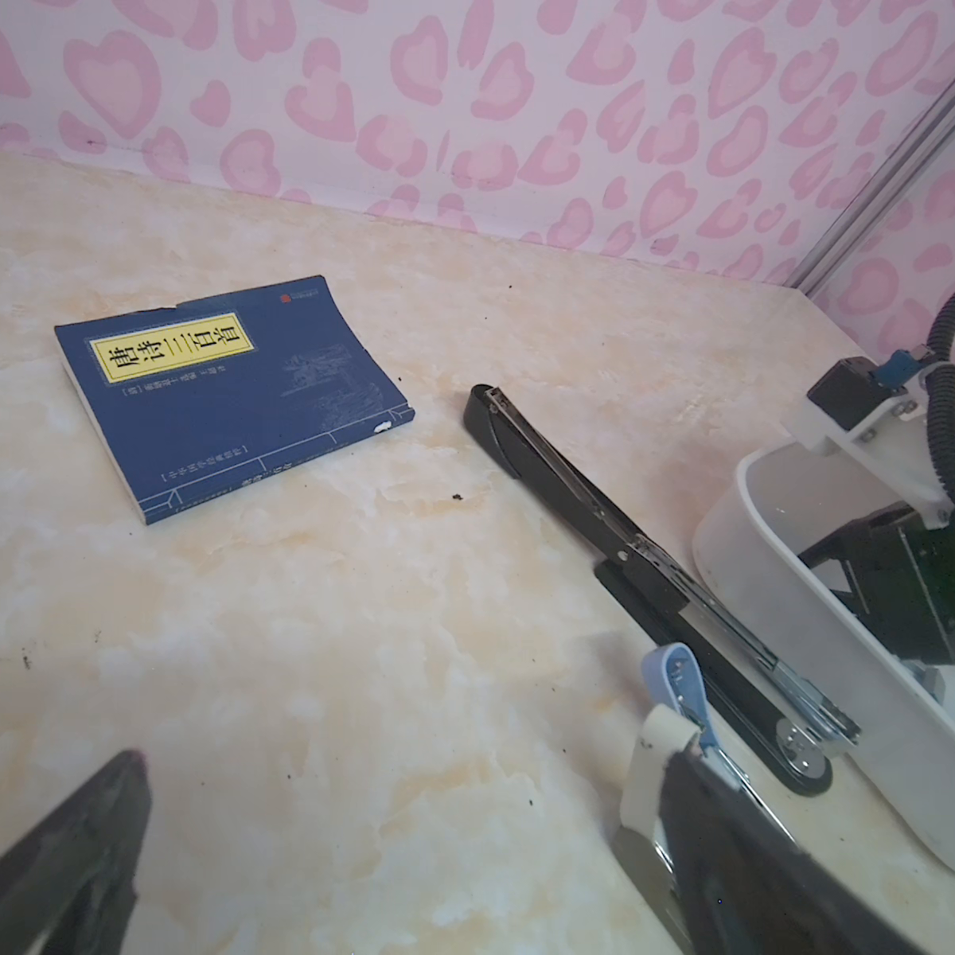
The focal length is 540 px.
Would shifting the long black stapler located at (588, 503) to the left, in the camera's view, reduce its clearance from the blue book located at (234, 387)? Yes.
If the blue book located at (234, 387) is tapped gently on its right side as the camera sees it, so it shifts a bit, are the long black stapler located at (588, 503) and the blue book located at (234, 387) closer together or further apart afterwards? Further apart.
